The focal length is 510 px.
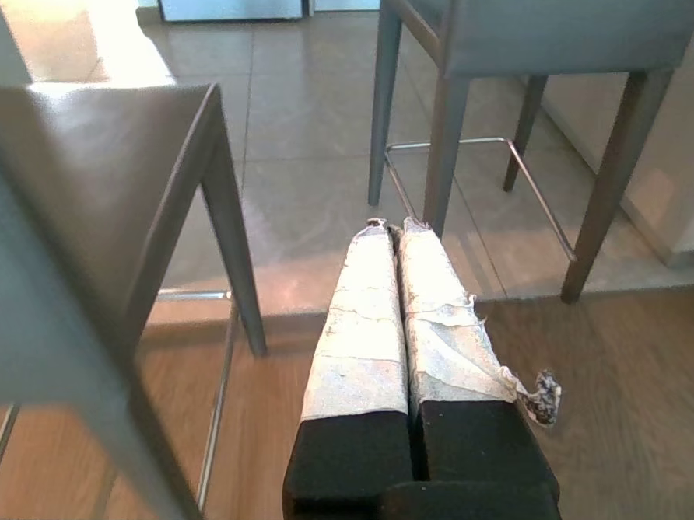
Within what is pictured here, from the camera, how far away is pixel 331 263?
3.901 feet

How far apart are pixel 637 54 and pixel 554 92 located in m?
0.90

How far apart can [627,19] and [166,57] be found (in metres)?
1.75

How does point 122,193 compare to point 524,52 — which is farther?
point 524,52

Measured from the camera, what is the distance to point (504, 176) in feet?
4.75

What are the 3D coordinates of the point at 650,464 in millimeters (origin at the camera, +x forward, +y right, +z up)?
(852, 521, -352)

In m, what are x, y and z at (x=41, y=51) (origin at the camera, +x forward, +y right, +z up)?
(1.978, -1.208, 0.824)

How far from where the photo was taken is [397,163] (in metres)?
1.49

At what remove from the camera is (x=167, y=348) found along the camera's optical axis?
1.00 m

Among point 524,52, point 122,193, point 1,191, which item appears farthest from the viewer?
point 524,52

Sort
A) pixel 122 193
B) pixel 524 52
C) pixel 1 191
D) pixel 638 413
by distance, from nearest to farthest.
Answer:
pixel 1 191, pixel 122 193, pixel 524 52, pixel 638 413

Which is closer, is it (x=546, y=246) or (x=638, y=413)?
(x=638, y=413)

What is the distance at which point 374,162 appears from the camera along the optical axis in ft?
4.11

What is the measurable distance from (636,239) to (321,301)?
2.646 feet

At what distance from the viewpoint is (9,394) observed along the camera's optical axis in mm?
322

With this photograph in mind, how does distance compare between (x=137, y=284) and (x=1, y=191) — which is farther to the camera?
(x=137, y=284)

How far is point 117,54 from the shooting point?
1.98m

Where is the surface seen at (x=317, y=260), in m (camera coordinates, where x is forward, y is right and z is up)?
(1.194, -0.070, -0.002)

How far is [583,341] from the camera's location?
1.03 m

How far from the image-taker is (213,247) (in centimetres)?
120.5

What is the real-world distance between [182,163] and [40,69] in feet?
5.94

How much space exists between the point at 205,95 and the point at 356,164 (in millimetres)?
928

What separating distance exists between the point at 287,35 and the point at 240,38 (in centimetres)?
20.1
